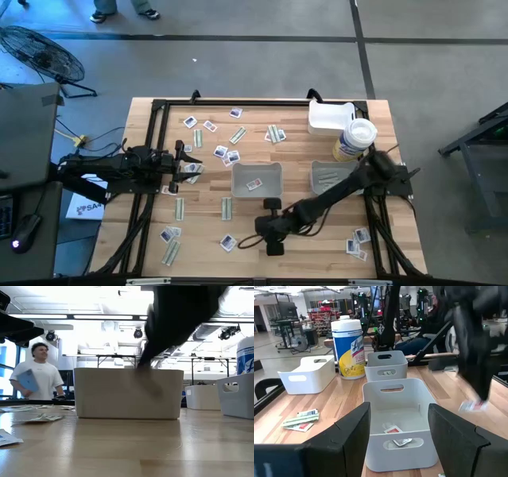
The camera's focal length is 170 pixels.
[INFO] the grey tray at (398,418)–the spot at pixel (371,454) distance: 6.5 in
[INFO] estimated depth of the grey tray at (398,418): 16.4 in
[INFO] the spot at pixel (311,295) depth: 170.5 in
